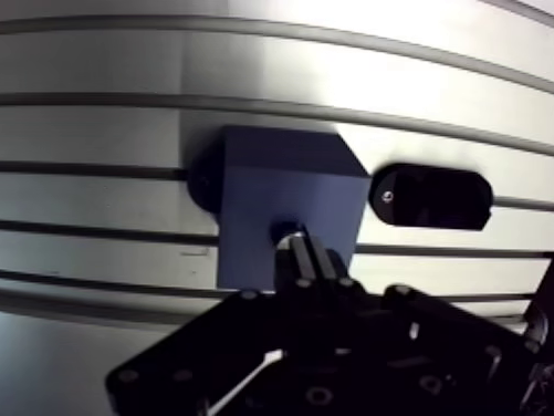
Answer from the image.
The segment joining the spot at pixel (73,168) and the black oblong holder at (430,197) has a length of 24.3 cm.
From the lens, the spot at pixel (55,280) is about 31.1 cm away.
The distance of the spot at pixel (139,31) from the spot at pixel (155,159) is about 8.5 cm.
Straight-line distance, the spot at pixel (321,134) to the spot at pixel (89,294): 22.2 cm.
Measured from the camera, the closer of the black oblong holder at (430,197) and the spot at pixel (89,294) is the black oblong holder at (430,197).
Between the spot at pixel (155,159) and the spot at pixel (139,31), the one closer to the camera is the spot at pixel (139,31).
